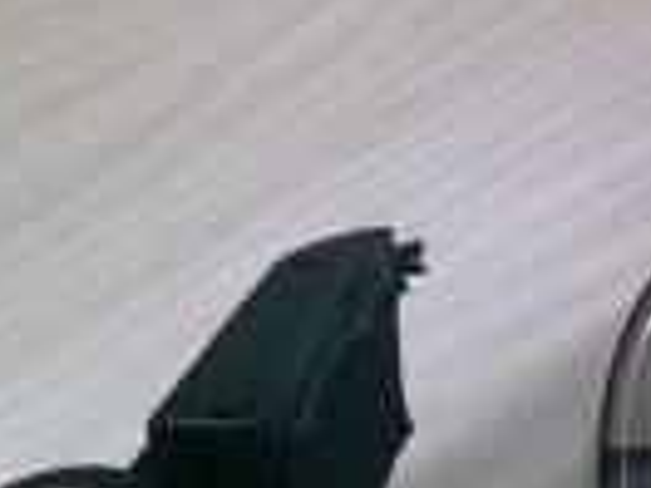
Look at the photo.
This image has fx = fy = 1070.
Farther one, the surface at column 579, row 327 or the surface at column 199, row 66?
the surface at column 199, row 66
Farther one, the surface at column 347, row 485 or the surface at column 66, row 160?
the surface at column 66, row 160
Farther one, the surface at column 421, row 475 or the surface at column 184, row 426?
the surface at column 421, row 475
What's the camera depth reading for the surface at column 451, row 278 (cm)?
approximately 24.4 centimetres
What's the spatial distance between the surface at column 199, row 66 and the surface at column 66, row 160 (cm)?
approximately 4.1 centimetres
